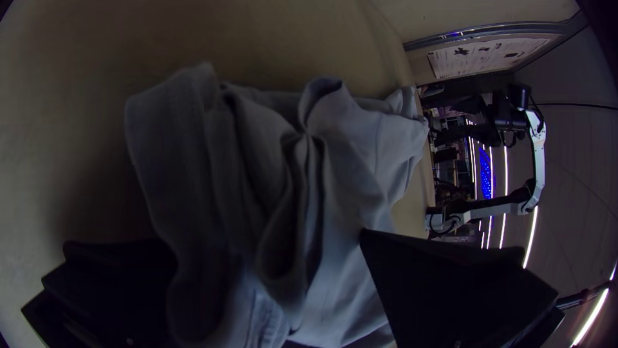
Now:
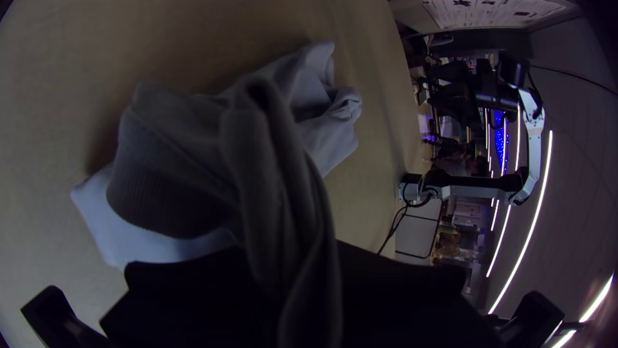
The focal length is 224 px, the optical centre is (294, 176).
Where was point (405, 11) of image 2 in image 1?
[410, 62]
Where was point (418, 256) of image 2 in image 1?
hidden
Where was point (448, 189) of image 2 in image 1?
[468, 213]
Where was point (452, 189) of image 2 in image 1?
[472, 213]
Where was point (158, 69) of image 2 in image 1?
[310, 54]
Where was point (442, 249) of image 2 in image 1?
hidden
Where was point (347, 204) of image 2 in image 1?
[405, 225]
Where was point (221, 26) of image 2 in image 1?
[340, 42]
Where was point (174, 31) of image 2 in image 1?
[315, 29]
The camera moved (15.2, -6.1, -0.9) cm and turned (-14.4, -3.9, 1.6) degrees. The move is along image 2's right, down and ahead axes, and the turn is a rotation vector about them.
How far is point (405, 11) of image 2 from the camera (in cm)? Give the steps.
Same point in image 1: (410, 62)
Lens distortion: too large to triangulate
Depth by eye ≈ 85.4 cm
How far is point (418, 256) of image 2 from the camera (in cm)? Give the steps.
Same point in image 1: hidden, so can't triangulate
Depth by eye ≈ 223.5 cm
